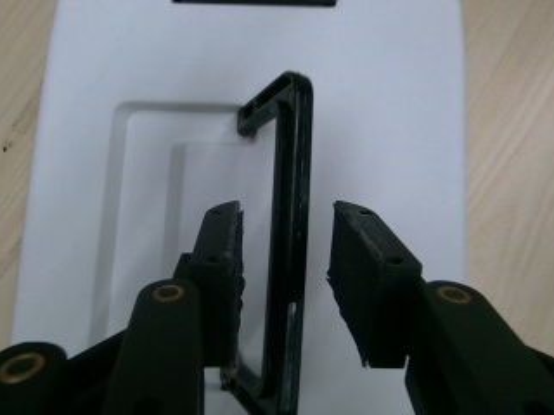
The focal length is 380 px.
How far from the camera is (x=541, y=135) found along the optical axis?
0.582 feet

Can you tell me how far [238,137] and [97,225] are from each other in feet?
0.217

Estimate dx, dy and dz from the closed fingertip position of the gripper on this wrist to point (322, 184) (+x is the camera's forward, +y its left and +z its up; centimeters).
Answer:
(3.4, -1.5, 1.7)

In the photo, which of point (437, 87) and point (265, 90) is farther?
point (437, 87)

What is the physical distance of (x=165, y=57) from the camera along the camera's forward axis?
15.2 centimetres

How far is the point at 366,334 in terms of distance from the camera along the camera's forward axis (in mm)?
81

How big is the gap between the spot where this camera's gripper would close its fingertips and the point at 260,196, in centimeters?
3.8

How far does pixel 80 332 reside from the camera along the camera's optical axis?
14.0 centimetres

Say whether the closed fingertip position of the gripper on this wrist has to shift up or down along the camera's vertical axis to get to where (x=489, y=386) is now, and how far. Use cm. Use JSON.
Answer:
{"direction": "down", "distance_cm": 1.6}

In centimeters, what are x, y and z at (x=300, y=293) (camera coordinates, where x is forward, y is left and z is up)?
(10.5, -0.6, -2.4)

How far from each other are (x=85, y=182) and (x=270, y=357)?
10.0 cm

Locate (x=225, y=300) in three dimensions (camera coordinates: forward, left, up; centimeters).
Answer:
(7.6, 1.1, -1.9)

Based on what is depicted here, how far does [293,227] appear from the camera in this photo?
0.106m

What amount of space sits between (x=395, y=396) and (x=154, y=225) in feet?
0.370

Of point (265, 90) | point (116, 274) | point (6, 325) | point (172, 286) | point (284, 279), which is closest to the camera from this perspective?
point (172, 286)

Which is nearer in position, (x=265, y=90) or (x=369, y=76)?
(x=265, y=90)

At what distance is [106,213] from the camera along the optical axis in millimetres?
146

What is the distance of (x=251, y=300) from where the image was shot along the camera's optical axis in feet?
0.477

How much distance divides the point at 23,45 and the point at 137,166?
0.329 ft

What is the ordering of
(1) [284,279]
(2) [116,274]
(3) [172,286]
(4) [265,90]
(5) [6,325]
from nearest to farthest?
(3) [172,286], (1) [284,279], (4) [265,90], (2) [116,274], (5) [6,325]

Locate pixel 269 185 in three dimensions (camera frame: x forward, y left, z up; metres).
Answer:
(0.149, 0.003, 0.009)

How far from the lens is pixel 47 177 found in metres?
0.146

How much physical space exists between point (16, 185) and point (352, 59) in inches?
6.50

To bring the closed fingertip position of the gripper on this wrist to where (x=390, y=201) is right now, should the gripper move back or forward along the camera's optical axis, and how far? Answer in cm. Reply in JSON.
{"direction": "forward", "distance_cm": 3.4}

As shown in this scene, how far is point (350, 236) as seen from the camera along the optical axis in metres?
0.092

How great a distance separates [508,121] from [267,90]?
122 millimetres

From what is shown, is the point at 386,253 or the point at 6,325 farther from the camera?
the point at 6,325
